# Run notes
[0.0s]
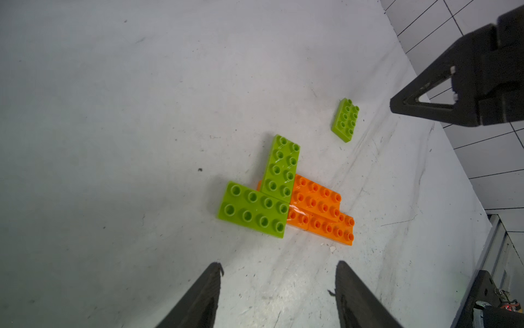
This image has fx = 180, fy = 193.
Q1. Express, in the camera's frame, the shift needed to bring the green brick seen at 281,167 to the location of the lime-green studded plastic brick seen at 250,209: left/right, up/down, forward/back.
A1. 2.9 centimetres left / 3.3 centimetres down / 2.5 centimetres back

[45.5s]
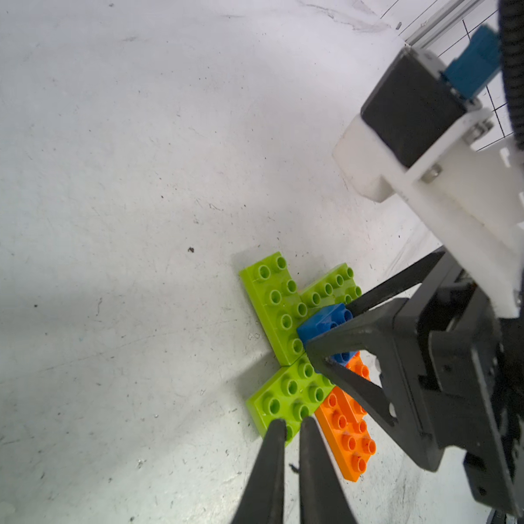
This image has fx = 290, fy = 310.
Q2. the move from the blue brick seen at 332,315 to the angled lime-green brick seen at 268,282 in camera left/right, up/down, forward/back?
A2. 4.0 centimetres left / 1.9 centimetres up / 0.1 centimetres forward

